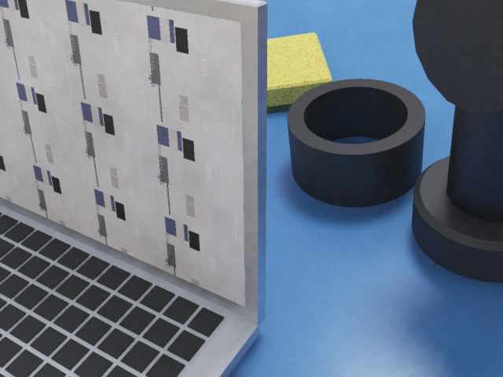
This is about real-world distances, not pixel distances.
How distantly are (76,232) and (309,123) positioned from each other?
0.633 feet

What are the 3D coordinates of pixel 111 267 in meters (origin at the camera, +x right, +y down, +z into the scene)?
(-0.093, 0.052, 0.415)

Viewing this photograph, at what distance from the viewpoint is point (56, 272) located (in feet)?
1.369

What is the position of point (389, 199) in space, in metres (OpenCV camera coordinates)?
(0.100, 0.008, 0.452)

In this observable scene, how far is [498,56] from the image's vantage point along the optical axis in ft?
0.964

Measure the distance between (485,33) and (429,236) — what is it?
0.142 meters

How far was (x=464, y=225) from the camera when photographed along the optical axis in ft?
1.239

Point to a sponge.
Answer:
[293,69]

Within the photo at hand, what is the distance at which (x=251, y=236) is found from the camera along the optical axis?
0.338m

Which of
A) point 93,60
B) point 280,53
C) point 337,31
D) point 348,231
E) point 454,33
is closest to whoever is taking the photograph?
point 454,33

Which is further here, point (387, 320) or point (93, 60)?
point (387, 320)

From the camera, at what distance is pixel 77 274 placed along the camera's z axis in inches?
16.32

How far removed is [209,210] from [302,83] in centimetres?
23.4

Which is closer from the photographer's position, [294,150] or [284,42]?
[294,150]

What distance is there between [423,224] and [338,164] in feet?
0.237

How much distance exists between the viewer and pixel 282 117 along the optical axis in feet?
1.821

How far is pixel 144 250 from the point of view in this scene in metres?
0.399

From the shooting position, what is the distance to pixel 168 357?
1.160 ft
